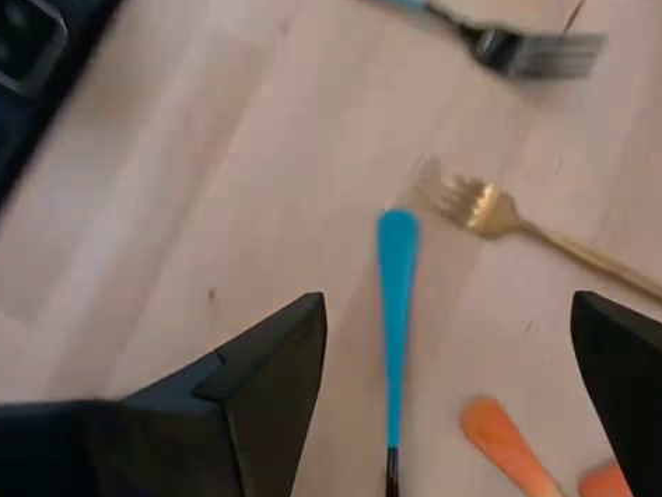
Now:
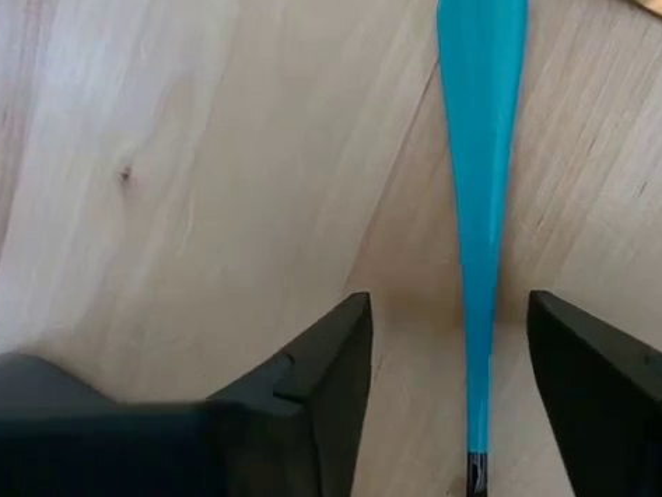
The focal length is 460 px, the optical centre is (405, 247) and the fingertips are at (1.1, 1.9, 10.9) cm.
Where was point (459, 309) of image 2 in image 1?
[387, 363]
